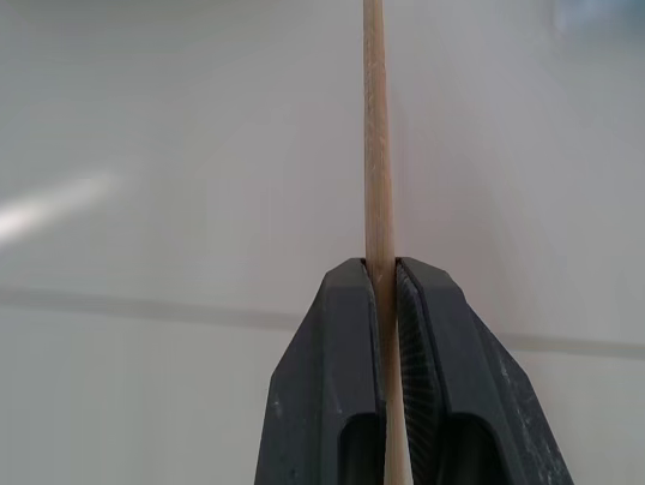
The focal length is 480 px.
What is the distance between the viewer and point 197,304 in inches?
6.43

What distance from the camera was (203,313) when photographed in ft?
0.531

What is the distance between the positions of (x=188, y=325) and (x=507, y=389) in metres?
0.119

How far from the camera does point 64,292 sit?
0.539 ft

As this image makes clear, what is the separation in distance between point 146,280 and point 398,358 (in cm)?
10.7

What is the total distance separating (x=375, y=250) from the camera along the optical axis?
0.326 ft

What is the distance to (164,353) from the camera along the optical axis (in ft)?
0.511

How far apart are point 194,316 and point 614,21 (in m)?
0.244

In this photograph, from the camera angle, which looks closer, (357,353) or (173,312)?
(357,353)

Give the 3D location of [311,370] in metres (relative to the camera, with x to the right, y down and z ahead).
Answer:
(-0.002, 0.018, 0.067)

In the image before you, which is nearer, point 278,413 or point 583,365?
point 278,413

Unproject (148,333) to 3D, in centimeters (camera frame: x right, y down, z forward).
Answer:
(-5.7, 3.0, 15.9)

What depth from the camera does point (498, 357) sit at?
0.068 metres

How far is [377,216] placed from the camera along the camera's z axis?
0.110 meters

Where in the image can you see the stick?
[375, 129]

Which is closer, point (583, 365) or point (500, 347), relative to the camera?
point (500, 347)

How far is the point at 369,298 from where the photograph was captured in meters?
0.077

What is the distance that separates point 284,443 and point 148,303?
0.118 m
